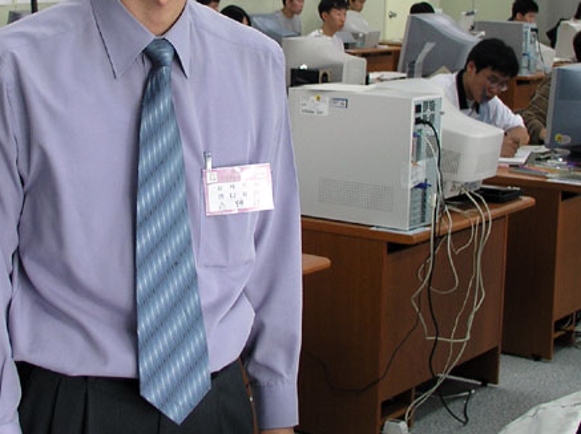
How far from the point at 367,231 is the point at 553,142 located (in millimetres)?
1892

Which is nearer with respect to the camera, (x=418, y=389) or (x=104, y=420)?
(x=104, y=420)

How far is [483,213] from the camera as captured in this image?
4255mm

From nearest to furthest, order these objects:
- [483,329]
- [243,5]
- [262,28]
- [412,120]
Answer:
1. [412,120]
2. [483,329]
3. [262,28]
4. [243,5]

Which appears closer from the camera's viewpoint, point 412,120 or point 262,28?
point 412,120

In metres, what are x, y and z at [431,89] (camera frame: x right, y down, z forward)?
(0.50, -0.46, 4.22)

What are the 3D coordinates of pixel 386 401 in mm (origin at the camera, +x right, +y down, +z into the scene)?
(335, 654, 4315)

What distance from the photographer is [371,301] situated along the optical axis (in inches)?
156

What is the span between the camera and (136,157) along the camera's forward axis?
4.95 ft

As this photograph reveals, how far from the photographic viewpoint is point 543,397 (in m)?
4.62

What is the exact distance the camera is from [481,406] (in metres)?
4.49

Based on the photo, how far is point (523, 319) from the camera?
16.5 ft

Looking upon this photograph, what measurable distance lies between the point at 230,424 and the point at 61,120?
0.48 m

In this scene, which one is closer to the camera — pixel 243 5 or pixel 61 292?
pixel 61 292

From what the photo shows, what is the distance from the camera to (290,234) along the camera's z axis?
5.71 feet

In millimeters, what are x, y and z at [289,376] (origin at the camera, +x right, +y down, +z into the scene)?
(-4, 231, 1743)

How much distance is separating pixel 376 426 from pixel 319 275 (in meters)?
0.53

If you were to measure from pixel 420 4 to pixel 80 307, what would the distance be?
28.5 feet

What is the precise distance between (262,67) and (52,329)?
47 centimetres

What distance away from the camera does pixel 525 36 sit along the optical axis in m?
8.75

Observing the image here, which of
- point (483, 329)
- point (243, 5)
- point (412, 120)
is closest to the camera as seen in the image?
point (412, 120)

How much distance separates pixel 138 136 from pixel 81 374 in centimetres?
31

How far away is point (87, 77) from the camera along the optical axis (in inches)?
59.0
